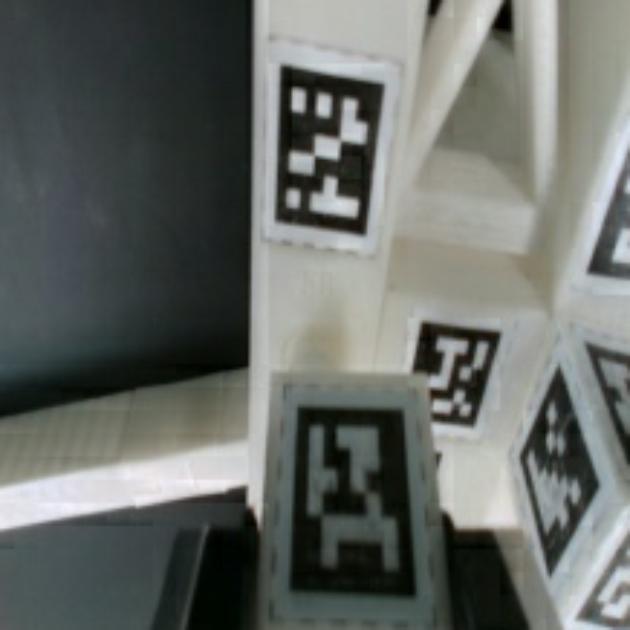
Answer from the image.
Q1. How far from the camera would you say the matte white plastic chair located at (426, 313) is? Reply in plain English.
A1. By my estimate, the matte white plastic chair located at (426, 313) is 4.2 inches from the camera.

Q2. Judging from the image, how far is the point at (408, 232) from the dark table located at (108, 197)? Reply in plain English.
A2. Between the point at (408, 232) and the dark table located at (108, 197), the distance is 6.3 inches.

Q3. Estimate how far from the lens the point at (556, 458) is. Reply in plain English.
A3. The camera sees the point at (556, 458) at a depth of 4.1 inches.

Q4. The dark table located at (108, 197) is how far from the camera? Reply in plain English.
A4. From the viewpoint of this photo, the dark table located at (108, 197) is 8.4 inches away.

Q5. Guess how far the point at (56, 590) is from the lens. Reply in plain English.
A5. Measured from the camera, the point at (56, 590) is 13.3 inches away.

